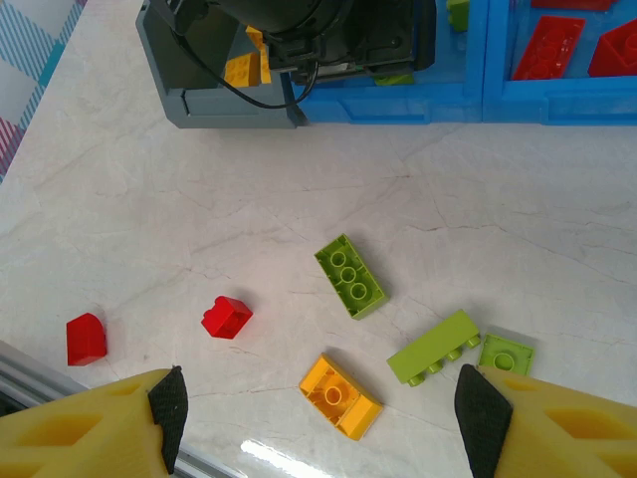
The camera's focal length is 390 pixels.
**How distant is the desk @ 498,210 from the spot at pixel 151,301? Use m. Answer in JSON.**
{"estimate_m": 0.346}

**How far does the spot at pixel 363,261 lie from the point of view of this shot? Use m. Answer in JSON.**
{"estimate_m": 0.312}

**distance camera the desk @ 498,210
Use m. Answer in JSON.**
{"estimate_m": 0.303}

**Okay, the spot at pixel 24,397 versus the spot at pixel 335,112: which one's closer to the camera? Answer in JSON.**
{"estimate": "spot at pixel 335,112"}

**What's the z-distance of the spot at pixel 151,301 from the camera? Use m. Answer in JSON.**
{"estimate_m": 0.414}

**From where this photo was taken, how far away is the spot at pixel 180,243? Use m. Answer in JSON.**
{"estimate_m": 0.422}

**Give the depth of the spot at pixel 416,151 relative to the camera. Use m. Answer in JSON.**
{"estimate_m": 0.345}

